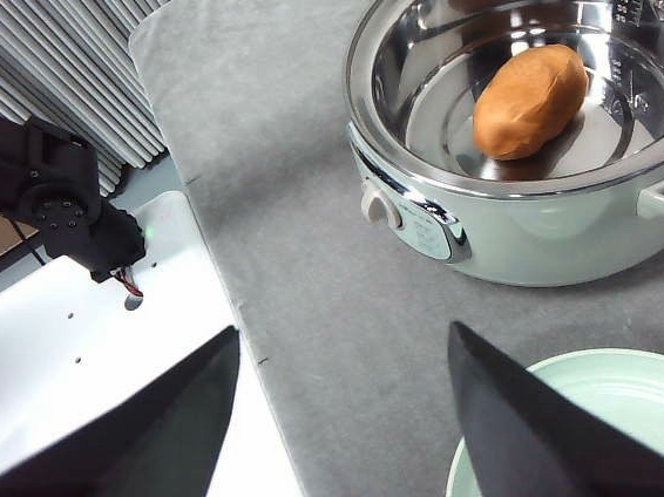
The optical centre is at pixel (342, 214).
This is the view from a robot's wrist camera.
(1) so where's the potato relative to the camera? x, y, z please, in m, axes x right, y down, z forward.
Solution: (0.125, -0.077, 0.346)
